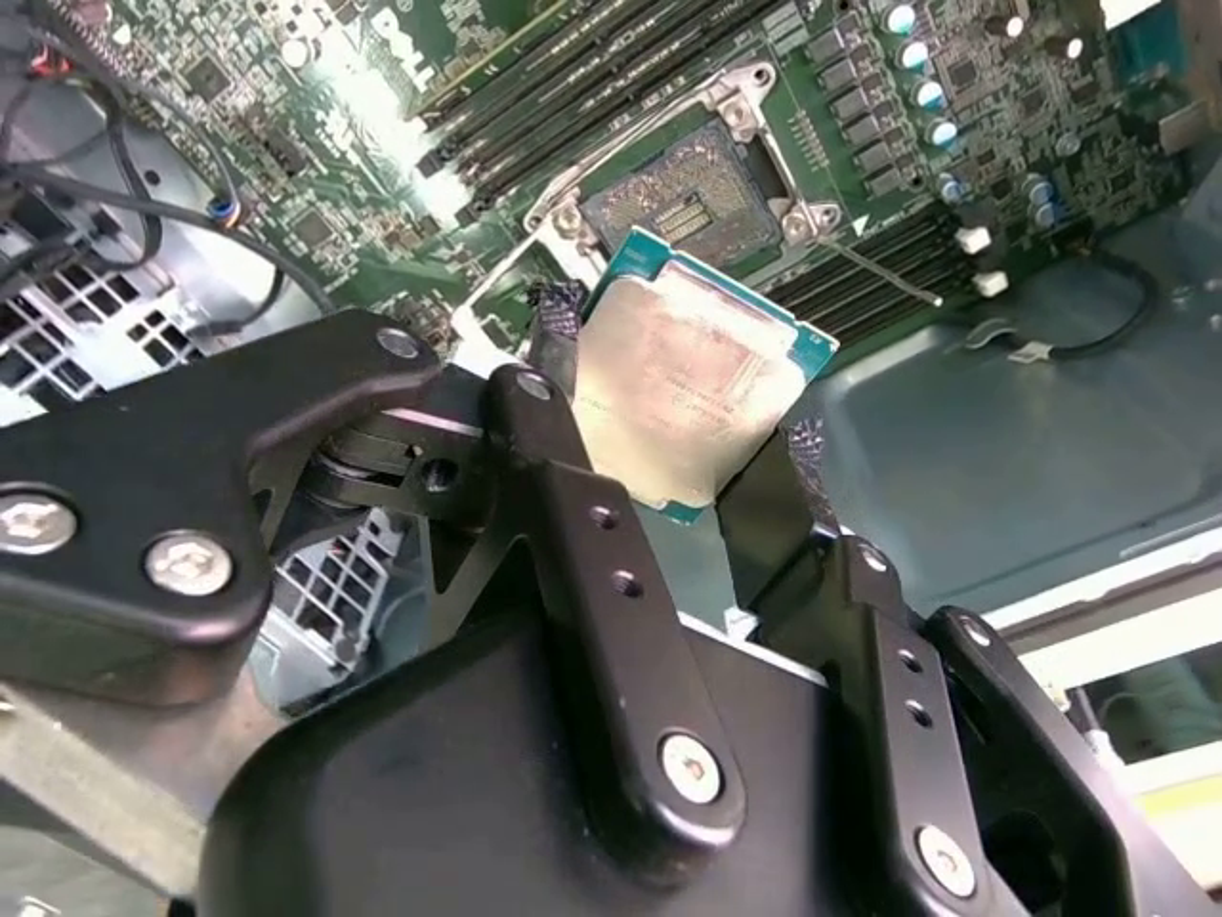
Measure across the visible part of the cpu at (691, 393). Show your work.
True span ≈ 4.2 cm
Opposite edges: (580, 328), (765, 436)
Apparent span = √((765 − 580)² + (436 − 328)²) = 214 px
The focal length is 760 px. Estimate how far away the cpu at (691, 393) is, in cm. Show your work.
Distance from the camera = focal length × true span / apparent span = 760 × 4.2 / 214 = 14.9 cm
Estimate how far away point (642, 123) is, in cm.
26.2
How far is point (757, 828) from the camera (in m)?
0.068
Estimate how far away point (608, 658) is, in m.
0.068
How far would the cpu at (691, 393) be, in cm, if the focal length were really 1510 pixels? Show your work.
Distance from the camera = focal length × true span / apparent span = 1510 × 4.2 / 214 = 29.6 cm
